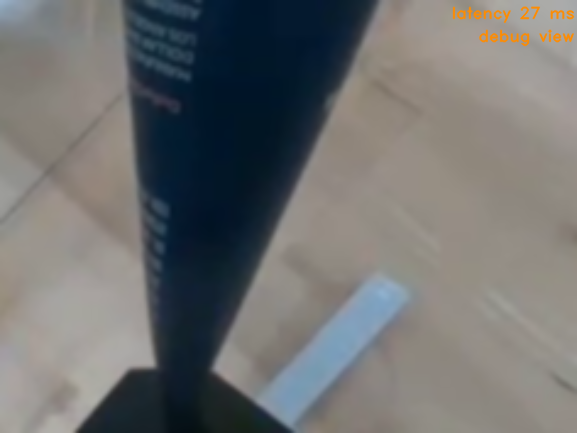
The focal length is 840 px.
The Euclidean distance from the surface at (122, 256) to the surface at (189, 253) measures 11.1 cm.
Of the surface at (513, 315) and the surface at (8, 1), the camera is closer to the surface at (513, 315).
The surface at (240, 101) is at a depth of 7.8 cm.
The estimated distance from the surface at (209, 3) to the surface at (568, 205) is 13.6 cm.
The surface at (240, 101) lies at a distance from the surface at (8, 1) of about 16.3 cm.
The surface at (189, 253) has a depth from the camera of 8.7 cm.
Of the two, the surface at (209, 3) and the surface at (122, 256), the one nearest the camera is the surface at (209, 3).
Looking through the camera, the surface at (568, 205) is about 19.2 cm away.
